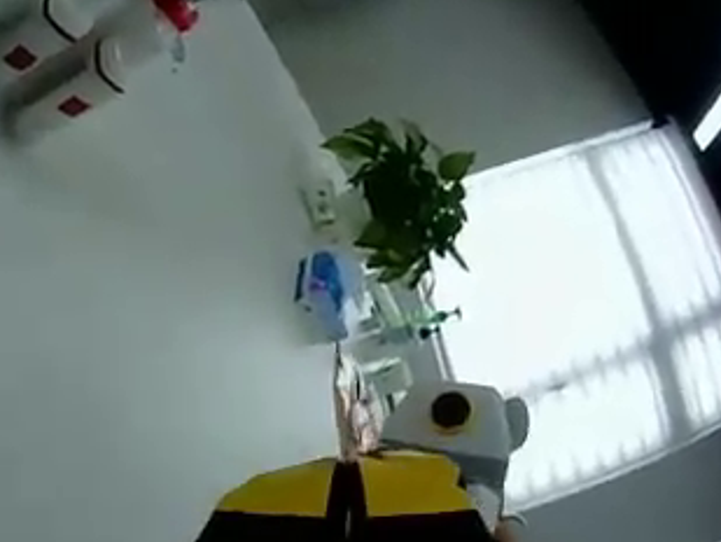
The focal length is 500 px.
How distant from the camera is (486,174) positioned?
252.4 cm

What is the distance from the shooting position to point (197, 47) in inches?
24.15

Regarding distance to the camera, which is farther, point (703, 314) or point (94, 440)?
point (703, 314)

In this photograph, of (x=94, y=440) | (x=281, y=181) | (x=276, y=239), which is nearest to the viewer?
(x=94, y=440)

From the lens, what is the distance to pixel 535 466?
2.180 meters

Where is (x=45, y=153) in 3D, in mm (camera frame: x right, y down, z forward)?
(-205, -74, 267)

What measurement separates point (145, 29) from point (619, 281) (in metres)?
2.551

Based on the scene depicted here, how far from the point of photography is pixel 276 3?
2.974 meters

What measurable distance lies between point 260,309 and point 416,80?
8.023ft

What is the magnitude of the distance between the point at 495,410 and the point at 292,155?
2.876ft

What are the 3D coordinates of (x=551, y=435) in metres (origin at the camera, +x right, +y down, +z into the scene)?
(0.938, 0.815, 2.203)

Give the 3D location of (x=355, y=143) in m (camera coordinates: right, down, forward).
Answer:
(-0.010, -0.290, 1.103)

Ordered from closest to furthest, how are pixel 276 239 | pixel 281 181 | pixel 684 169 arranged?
pixel 276 239, pixel 281 181, pixel 684 169

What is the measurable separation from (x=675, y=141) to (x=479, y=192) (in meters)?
1.279

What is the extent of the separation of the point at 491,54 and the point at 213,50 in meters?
2.415

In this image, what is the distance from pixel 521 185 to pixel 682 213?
96.9cm

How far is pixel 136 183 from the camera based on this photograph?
0.381m

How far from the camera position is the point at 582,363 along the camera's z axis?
2.256 m

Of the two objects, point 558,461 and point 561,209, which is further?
point 561,209

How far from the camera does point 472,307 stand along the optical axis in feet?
7.910

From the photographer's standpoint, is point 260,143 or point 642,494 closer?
point 260,143

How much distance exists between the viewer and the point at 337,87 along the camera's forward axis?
2.779 meters

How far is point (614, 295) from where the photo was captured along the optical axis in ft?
7.534
